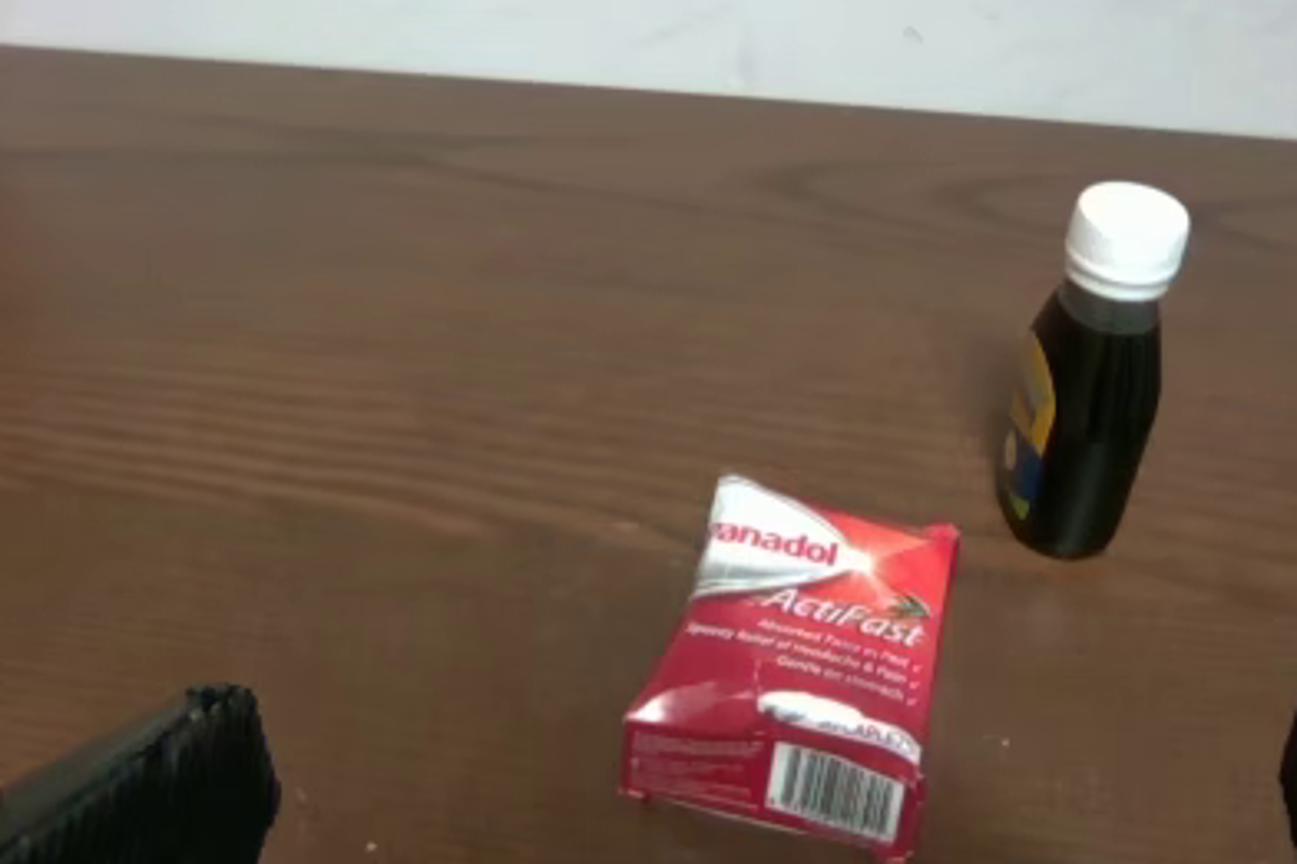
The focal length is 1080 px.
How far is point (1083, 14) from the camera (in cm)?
55.3
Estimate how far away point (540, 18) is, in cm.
58.9
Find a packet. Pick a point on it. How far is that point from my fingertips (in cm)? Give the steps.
Where the fingertips would meet: at (743, 732), depth ~ 9.5 cm
Packet: at (779, 720), depth ~ 24.2 cm
Forward = object depth - fingertip depth = 24.2 - 9.5 = 14.7 cm
Right of the fingertips ~ 0.7 cm
Down from the fingertips ~ 4.9 cm
Distance = sqrt(forward**2 + right**2 + down**2) = sqrt(14.7**2 + 0.7**2 + 4.9**2) = 15.5 cm
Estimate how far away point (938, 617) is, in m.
0.269
